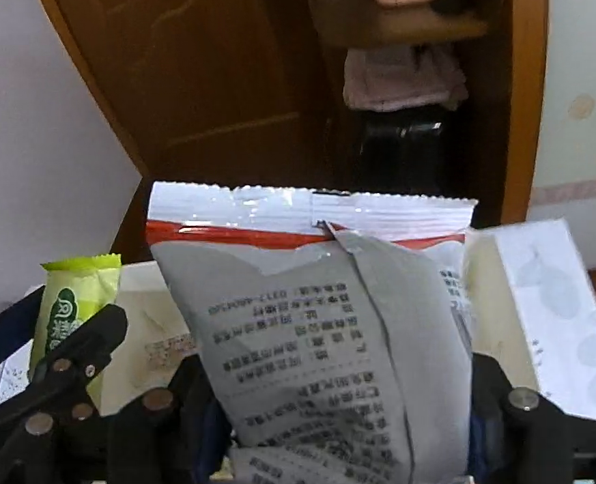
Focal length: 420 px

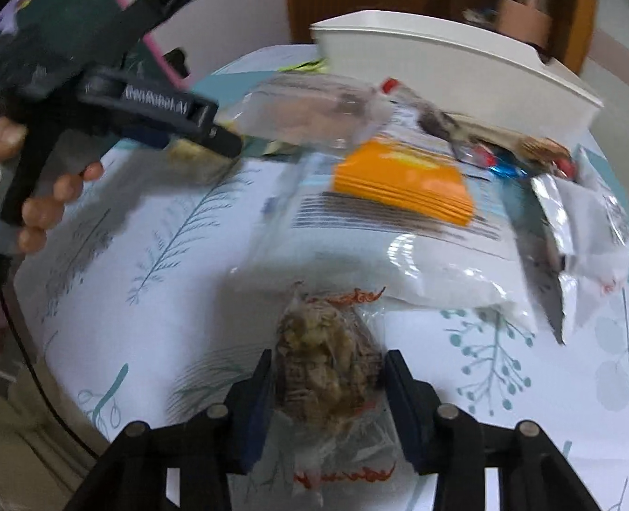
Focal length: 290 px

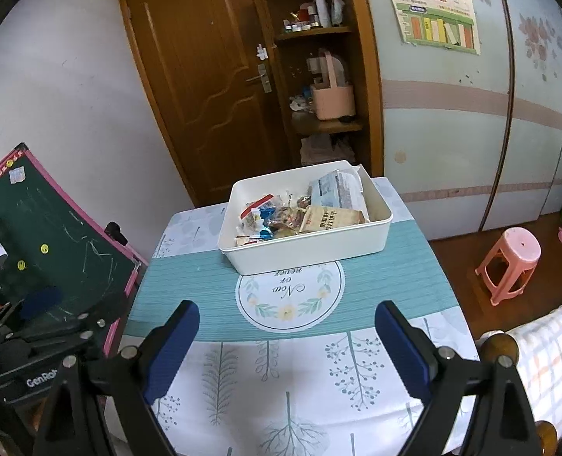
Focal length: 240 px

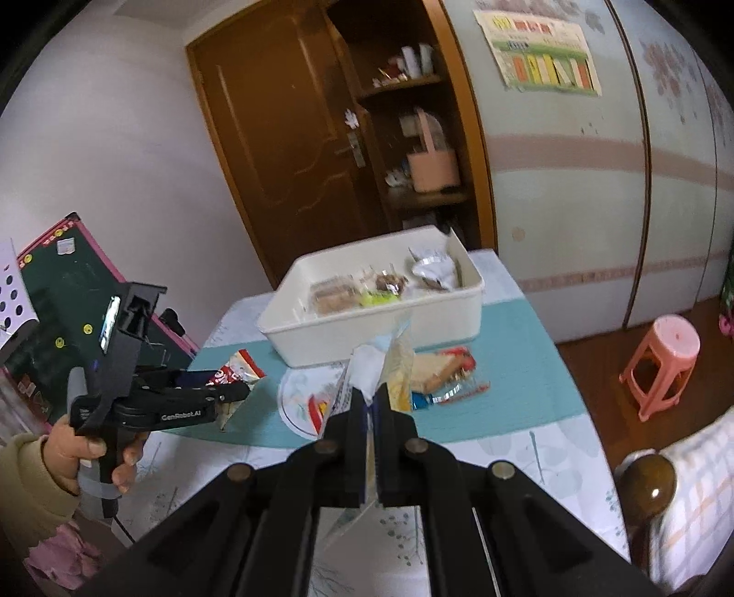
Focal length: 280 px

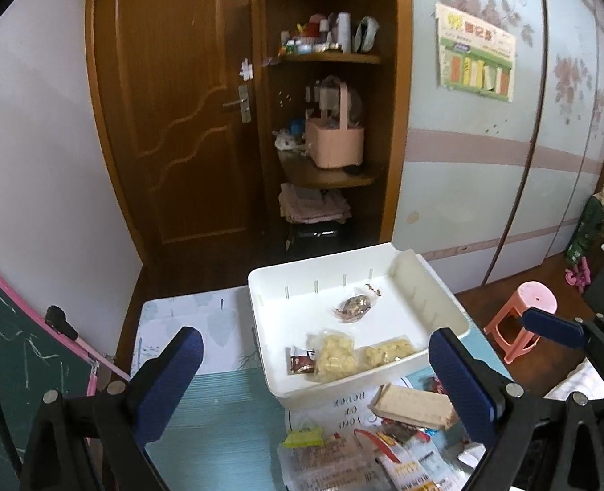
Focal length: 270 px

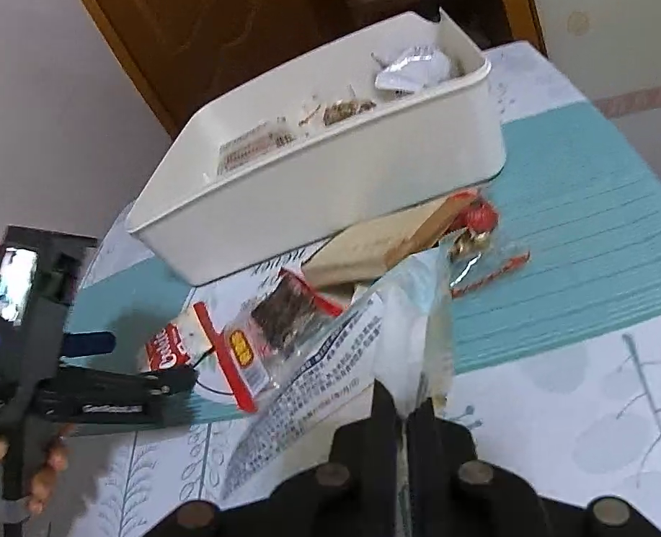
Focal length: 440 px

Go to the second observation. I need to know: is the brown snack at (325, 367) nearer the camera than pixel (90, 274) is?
Yes
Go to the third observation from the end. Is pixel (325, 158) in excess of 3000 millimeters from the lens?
No
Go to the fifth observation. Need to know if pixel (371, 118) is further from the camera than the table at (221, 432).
Yes
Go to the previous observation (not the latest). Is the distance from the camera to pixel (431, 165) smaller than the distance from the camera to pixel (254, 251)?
Yes
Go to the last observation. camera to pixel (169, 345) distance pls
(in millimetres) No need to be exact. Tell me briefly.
Depth: 331 millimeters.
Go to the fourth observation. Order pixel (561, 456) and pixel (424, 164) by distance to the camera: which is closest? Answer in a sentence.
Pretty sure it's pixel (561, 456).
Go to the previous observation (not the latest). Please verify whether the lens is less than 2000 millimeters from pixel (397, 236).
Yes
